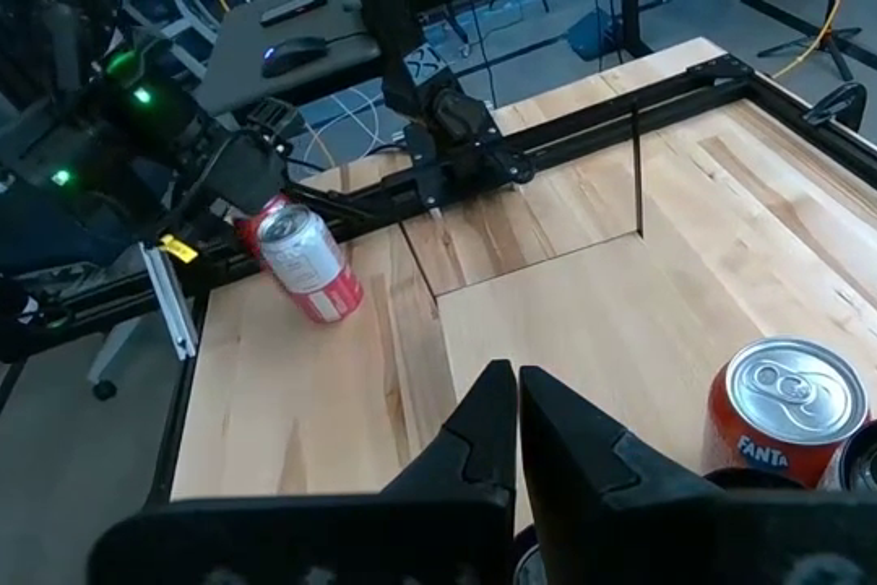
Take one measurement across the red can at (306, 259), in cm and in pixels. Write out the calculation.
Real size ≈ 6.9 cm
Opposite edges: (279, 282), (333, 238)
Size in pixels = √((333 − 279)² + (282 − 238)²) = 70 px
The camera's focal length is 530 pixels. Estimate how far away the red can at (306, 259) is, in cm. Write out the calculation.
Depth = focal length × real size / size in pixels = 530 × 6.9 / 70 = 52.2 cm
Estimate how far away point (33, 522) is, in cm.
159.3
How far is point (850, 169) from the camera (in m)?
0.533
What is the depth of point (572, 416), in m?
0.079
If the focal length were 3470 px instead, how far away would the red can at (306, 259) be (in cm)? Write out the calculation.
Depth = focal length × real size / size in pixels = 3470 × 6.9 / 70 = 342.0 cm
